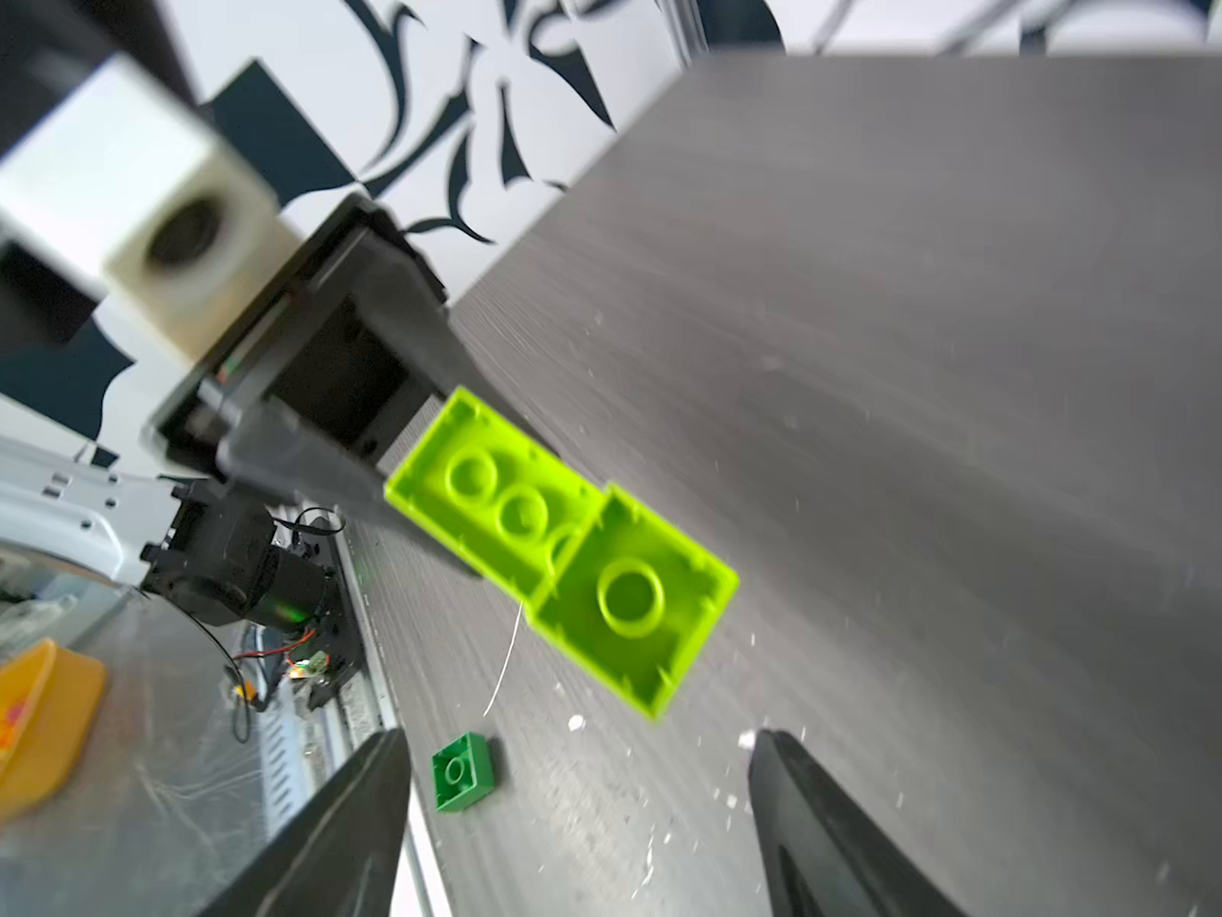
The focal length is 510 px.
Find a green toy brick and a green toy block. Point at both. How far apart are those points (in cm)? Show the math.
Green toy brick: at (492, 494), depth: about 13.1 cm
Green toy block: at (629, 609), depth: about 11.9 cm
Difference across the image: about 4.2 cm
Depth difference = 13.1 - 11.9 = 1.2 cm
Distance = sqrt(difference across the image^2 + depth difference^2) = sqrt(4.2^2 + 1.2^2) = 4.4 cm
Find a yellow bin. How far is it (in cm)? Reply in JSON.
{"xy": [59, 679], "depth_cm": 55.7}
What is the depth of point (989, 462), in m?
0.286
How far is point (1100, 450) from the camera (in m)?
0.264
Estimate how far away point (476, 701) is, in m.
0.368
